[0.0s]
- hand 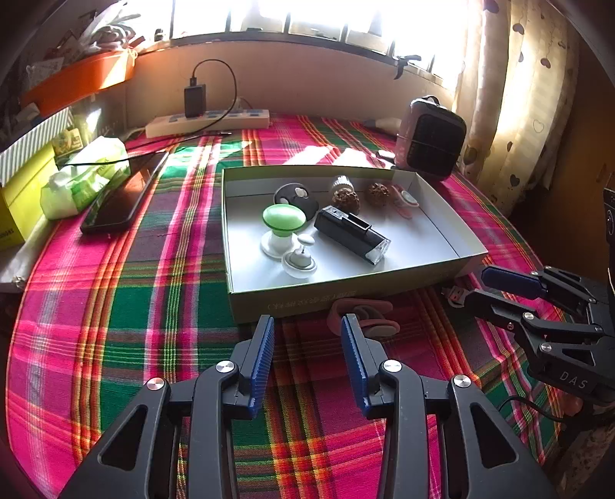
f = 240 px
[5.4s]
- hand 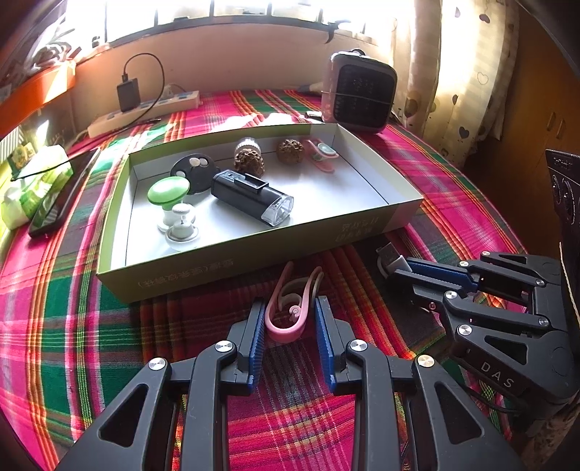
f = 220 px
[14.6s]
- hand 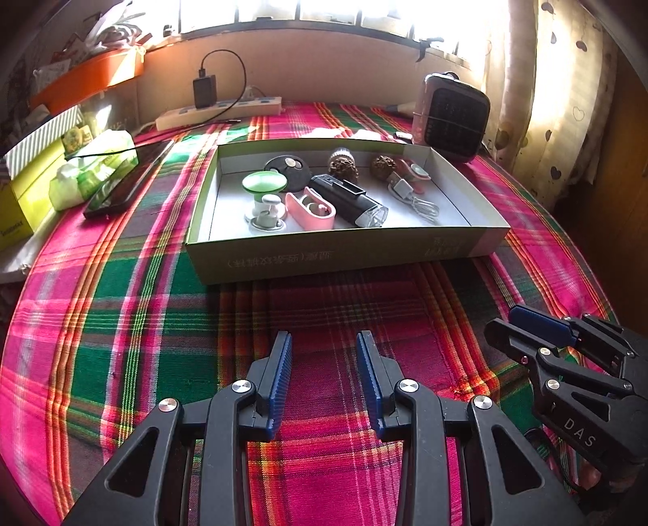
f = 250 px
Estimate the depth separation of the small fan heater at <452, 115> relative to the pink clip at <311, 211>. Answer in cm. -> Looks like 8.7 cm.
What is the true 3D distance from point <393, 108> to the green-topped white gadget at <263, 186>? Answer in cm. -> About 49.8 cm apart.
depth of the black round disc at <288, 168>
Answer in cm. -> Looks like 20.3 cm.
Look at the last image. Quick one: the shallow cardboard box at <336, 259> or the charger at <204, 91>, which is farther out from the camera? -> It would be the charger.
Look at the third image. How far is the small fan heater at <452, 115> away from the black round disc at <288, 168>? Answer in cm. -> approx 26.4 cm
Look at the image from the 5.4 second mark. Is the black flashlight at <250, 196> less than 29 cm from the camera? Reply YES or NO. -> YES.
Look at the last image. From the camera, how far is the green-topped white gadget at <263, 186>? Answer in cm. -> Depth: 16.3 cm.
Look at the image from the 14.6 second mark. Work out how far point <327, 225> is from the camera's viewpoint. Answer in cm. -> It's about 17.1 cm away.
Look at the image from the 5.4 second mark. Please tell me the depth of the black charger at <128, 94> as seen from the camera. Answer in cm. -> I'd estimate 27.7 cm.
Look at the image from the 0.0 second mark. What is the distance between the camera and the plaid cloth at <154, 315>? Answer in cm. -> Its depth is about 13.9 cm.
